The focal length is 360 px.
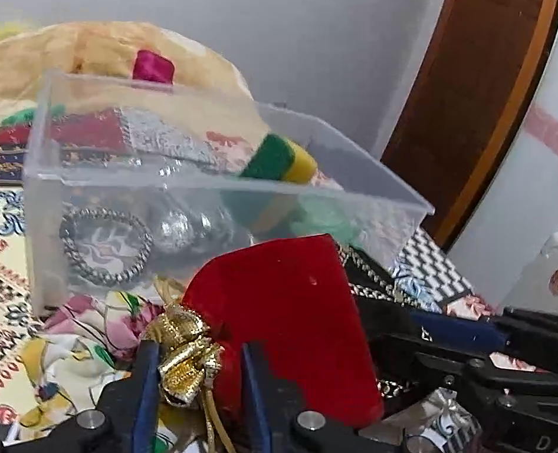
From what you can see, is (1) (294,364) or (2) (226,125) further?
(2) (226,125)

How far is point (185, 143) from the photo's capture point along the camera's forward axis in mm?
291

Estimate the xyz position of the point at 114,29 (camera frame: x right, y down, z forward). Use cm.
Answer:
(-29.4, -39.5, 57.8)

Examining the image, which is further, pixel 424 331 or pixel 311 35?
pixel 311 35

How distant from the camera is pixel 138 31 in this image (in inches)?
23.92

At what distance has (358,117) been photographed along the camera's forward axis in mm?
2110

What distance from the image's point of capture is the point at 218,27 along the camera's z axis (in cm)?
137.8

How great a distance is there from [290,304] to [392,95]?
230.4cm

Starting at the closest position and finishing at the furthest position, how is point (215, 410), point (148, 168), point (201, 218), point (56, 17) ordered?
point (215, 410) < point (201, 218) < point (148, 168) < point (56, 17)

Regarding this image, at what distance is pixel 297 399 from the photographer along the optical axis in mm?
86

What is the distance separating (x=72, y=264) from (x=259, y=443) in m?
0.107

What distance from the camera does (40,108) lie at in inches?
5.59

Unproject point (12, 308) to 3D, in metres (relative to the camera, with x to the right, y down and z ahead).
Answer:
(-0.121, 0.037, 0.131)

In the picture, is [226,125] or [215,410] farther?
[226,125]

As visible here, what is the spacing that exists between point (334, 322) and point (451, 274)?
29.2 centimetres

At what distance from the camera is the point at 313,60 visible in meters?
1.713

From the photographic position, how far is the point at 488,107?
1.604 m

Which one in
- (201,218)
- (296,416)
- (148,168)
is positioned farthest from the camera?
(148,168)

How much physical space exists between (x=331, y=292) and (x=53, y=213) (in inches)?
4.18

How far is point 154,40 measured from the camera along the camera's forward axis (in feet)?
2.029

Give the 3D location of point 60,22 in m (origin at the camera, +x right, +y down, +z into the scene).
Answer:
(-0.759, -0.803, 1.021)

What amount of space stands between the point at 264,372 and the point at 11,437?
9.7cm

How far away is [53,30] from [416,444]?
753 mm
